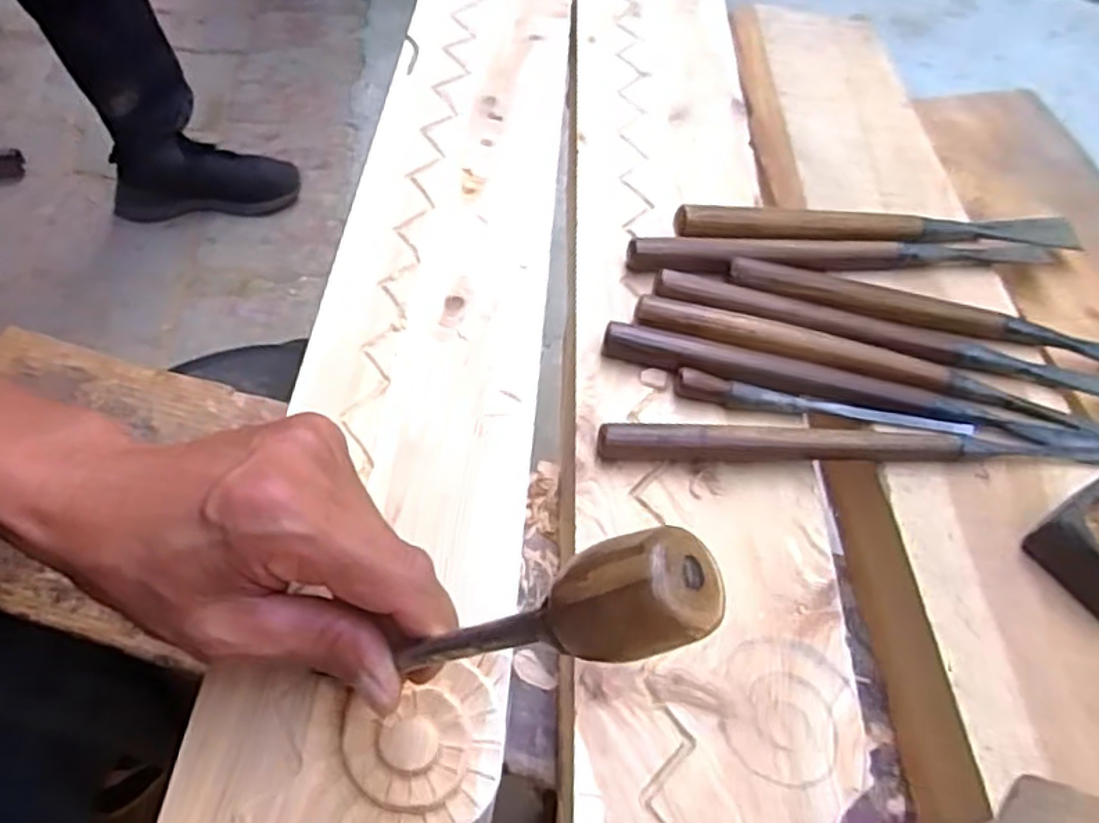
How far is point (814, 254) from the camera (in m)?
0.435
